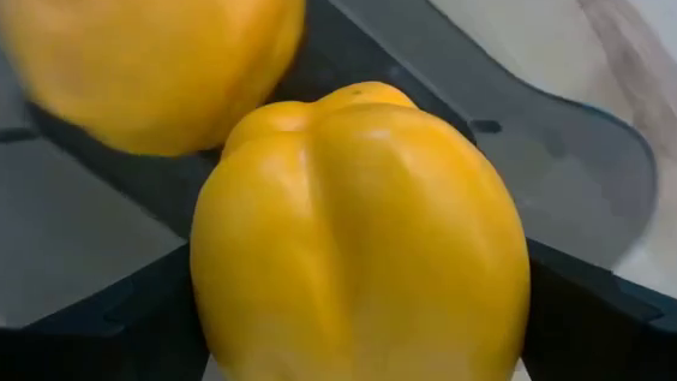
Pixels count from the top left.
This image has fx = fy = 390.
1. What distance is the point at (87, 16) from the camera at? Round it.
Close to 9 centimeters.
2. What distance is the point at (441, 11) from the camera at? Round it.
Close to 16 centimeters.
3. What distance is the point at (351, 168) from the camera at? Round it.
Close to 7 centimeters.
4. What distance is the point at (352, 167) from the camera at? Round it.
Close to 7 centimeters.
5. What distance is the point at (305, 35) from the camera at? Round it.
Close to 16 centimeters.
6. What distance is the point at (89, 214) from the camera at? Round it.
Close to 17 centimeters.
